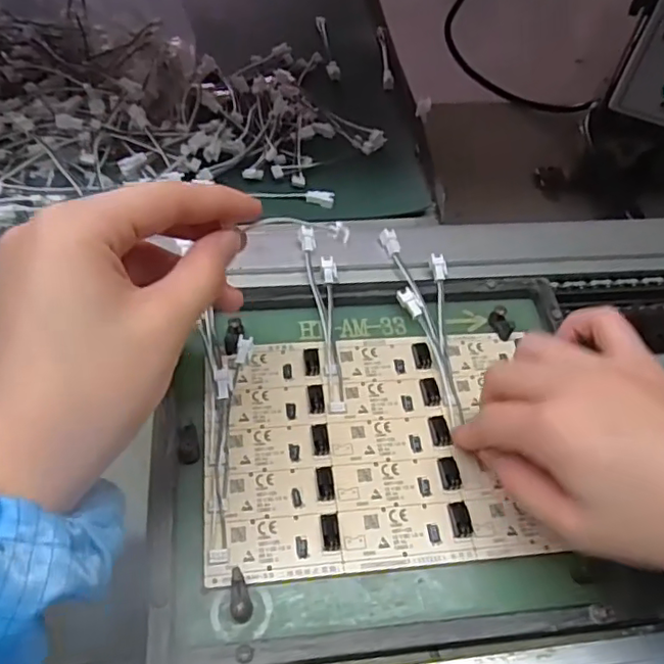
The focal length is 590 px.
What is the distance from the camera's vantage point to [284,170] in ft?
1.373

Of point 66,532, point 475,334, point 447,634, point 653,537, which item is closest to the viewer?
point 66,532

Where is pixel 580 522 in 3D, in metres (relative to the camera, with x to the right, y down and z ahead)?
(0.098, 0.075, 0.233)

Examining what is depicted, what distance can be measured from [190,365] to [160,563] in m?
0.107

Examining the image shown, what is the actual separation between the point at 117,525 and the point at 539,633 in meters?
0.189

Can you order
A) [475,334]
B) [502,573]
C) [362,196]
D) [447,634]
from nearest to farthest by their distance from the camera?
1. [447,634]
2. [502,573]
3. [475,334]
4. [362,196]

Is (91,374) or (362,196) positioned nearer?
(91,374)

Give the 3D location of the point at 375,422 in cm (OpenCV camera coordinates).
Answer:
(2.4, 5.0, 32.6)

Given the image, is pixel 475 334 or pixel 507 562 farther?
pixel 475 334

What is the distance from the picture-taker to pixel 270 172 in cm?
41.9

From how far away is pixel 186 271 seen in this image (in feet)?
0.707

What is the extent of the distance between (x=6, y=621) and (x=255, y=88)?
0.415 meters

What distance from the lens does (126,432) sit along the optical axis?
19.7 cm

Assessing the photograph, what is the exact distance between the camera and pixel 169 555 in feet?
0.903

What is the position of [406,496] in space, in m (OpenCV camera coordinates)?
(0.038, 0.085, 0.303)

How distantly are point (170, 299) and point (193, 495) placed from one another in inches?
5.14

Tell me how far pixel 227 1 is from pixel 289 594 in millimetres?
545

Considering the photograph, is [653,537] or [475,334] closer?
[653,537]

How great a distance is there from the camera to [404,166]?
1.458 ft

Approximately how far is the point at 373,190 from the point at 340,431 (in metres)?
0.189

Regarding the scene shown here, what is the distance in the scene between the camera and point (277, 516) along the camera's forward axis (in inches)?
11.55

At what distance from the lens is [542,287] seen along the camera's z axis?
14.81 inches

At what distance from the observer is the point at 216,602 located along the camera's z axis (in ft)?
0.881
